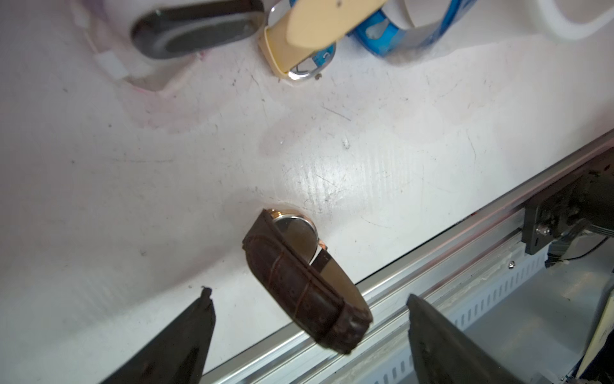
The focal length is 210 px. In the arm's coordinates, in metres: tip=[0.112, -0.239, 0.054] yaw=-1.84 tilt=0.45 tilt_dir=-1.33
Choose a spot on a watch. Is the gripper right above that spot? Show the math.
Watch: pixel (299, 269)
Where the gripper would land: (307, 310)
Offset right in the picture ≈ -0.003 m
Offset up in the picture ≈ 0.020 m
Picture right, in the arm's axes = (cos(yaw), sin(yaw)) = (cos(-1.84), sin(-1.84)) = (-0.266, -0.964)
Picture up, in the arm's axes = (-sin(yaw), cos(yaw)) = (0.964, -0.266)
Move = offset right × picture right + offset up × picture up = -0.003 × (-0.266, -0.964) + 0.020 × (0.964, -0.266) = (0.020, -0.002) m
Target = tip + move = (0.112, -0.239) + (0.020, -0.002) = (0.132, -0.241) m
Length of the move = √(0.020² + (-0.002)²) = 0.02010 m
Lined up (within 0.02 m)? 0.02010 ≥ 0.02, so no
